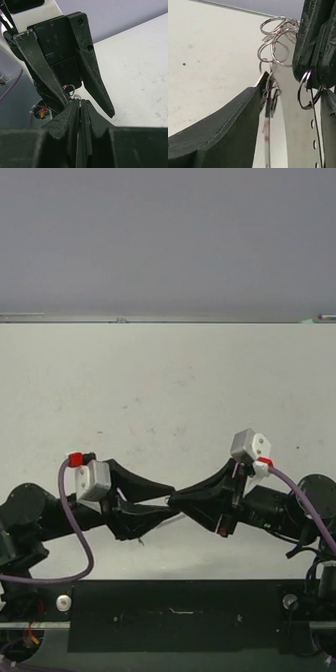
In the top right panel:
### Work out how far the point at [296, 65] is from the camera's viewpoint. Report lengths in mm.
Roughly 127 mm.

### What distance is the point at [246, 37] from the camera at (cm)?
It's roughly 67 cm from the lens.

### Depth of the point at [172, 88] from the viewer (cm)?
I'd say 55 cm.

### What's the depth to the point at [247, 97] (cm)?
Around 13 cm.

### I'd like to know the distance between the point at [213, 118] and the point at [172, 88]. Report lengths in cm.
My estimate is 46 cm.

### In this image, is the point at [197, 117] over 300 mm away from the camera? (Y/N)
Y

